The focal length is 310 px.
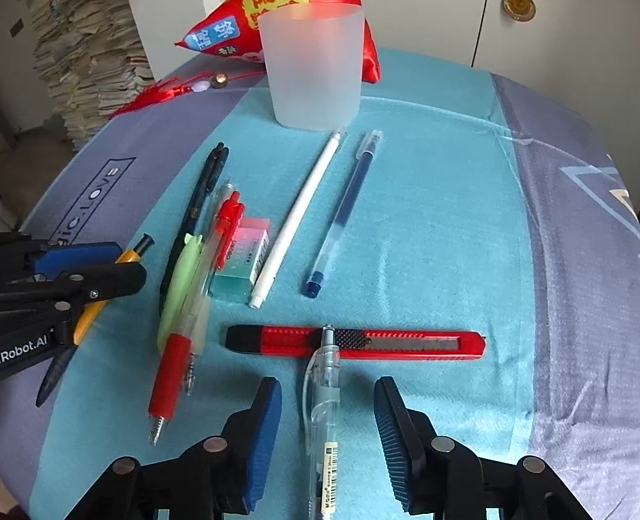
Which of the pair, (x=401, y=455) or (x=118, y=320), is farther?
(x=118, y=320)

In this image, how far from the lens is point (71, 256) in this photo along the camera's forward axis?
13.5 centimetres

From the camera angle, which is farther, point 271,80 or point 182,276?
point 271,80

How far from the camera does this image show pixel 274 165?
0.210m

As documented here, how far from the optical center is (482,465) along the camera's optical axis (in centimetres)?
6.3

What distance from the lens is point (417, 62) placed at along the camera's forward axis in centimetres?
32.4

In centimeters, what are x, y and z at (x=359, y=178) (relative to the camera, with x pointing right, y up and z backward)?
(2.4, 5.2, -19.4)

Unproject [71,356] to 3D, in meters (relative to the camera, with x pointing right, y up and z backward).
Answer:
(-0.150, -0.051, -0.137)

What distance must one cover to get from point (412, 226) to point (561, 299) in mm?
102

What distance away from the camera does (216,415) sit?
0.121 m

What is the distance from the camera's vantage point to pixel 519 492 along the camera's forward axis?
49 mm

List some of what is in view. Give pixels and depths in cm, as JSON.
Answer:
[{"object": "blue pen", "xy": [344, 211], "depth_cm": 17.9}, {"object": "red utility knife", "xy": [405, 344], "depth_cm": 13.2}, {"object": "frosted cup", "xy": [314, 64], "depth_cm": 18.1}, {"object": "eraser", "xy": [243, 257], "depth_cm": 15.5}, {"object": "white pen", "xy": [299, 216], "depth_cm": 17.6}]

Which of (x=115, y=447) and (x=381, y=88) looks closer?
(x=115, y=447)

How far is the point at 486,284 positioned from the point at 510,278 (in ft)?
0.059

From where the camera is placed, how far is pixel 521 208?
0.602 feet

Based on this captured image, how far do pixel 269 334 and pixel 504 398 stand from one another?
4.51 inches

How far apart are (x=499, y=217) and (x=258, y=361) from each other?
16.9 cm

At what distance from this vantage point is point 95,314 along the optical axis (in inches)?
5.70
